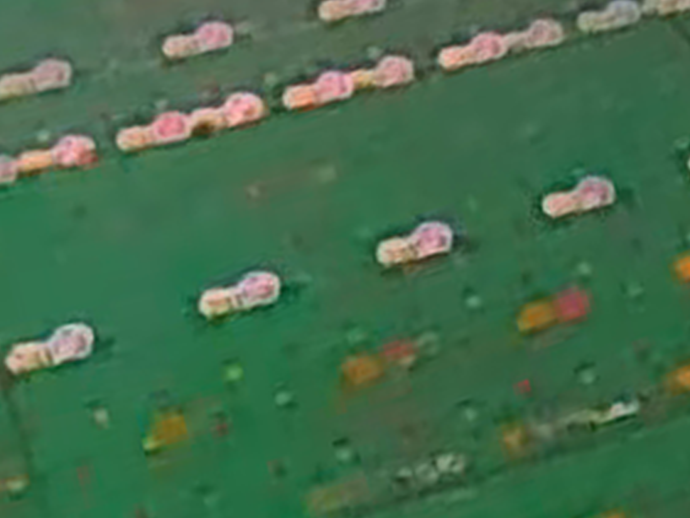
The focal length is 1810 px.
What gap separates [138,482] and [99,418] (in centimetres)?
3.3

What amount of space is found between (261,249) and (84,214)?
76mm

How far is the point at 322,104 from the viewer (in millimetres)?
804

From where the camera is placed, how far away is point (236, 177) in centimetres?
76.8

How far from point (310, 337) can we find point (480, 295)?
0.236ft

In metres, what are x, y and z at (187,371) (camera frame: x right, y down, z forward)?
(-0.060, 0.043, 0.690)

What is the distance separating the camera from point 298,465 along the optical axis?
662mm

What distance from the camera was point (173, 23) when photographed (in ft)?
2.741

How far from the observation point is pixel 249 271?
0.725 metres

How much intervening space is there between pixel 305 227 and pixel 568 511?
17.0 centimetres

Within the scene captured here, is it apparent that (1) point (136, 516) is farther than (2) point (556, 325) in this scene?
No

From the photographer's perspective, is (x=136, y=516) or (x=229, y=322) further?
(x=229, y=322)

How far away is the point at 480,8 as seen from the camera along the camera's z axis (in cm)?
85.0

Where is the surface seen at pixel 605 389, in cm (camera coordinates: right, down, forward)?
(10.0, 5.0, 69.3)

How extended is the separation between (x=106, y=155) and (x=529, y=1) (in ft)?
0.725

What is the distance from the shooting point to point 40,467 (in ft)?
2.154

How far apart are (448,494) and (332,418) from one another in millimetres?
53

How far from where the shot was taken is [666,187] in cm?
77.3

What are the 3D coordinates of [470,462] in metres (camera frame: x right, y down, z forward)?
(0.046, 0.075, 0.667)

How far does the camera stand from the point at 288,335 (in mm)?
704
